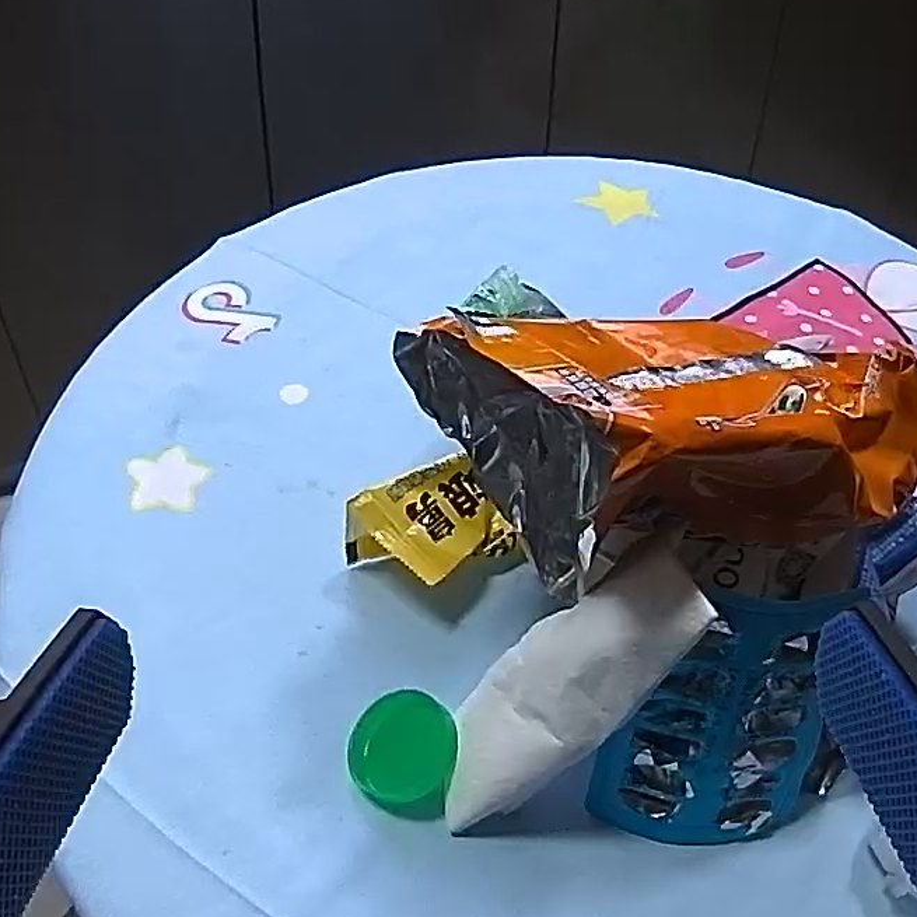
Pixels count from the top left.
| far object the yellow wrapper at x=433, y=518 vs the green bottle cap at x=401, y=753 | the yellow wrapper |
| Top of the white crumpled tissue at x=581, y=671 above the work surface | 0.096 metres |
